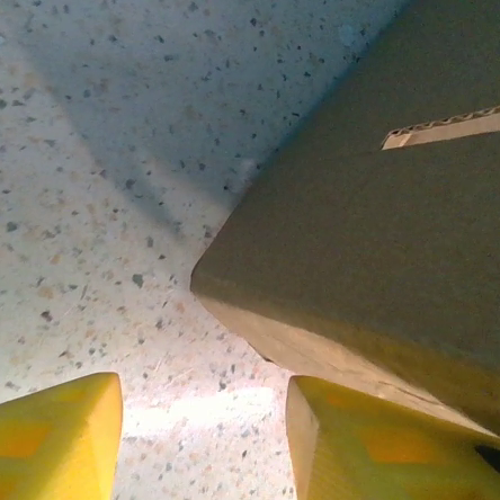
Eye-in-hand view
The cardboard at (392, 275) sideways from the fingers: how far, in cm? Format: JSON Positive means right.
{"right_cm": 3.2}
In the gripper frame, how far must I translate up or down so I'm aligned with the cardboard at (392, 275), in cm? Format: JSON Positive means up.
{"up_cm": 3.3}
Work out how far the cardboard at (392, 275) is from the camera's viewpoint. I need it in cm. Format: JSON
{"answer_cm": 7.5}
